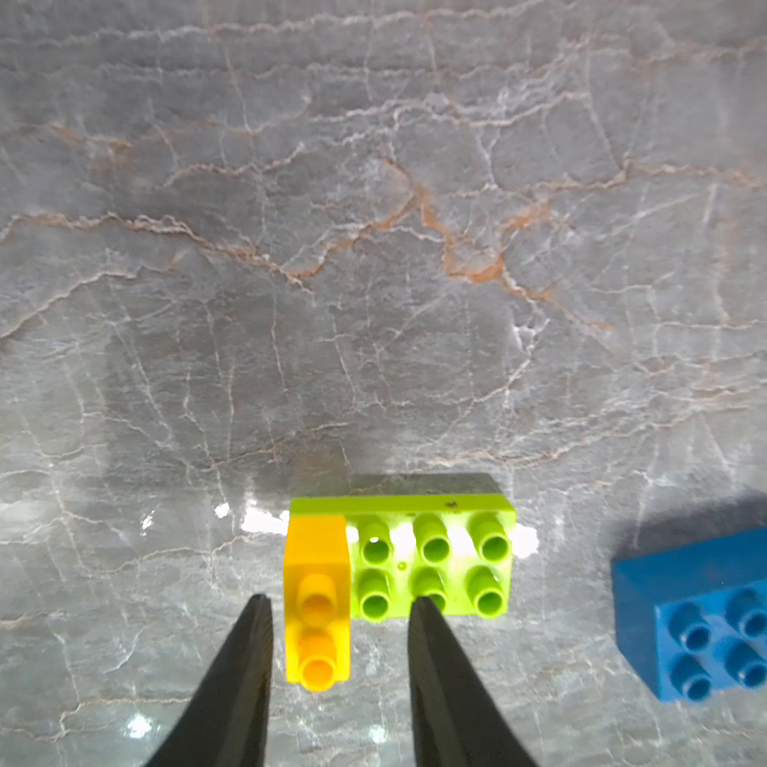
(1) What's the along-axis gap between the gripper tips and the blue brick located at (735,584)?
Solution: 1.8 centimetres
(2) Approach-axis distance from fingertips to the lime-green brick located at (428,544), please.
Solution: 2.2 centimetres
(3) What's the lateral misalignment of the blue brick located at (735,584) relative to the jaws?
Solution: 10.9 centimetres to the right
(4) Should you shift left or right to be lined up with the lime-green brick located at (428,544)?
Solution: Right
